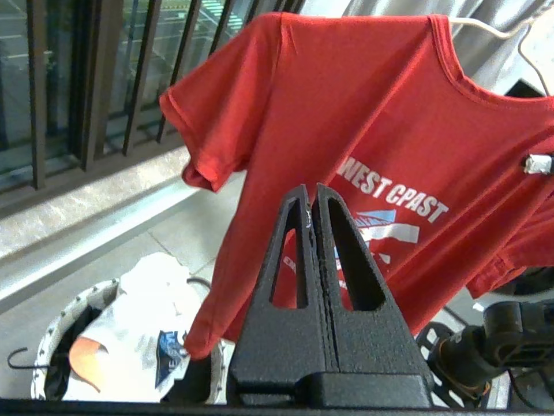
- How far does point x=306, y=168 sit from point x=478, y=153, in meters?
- Around 0.180 m, point to point.
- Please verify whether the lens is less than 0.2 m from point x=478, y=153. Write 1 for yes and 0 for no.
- 0
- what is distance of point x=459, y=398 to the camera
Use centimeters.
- Looks like 63.8 cm.
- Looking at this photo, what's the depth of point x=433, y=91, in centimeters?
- About 36.4 cm.
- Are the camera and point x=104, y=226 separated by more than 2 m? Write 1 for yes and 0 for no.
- 0
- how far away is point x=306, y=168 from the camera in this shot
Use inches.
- Close to 16.3 in.
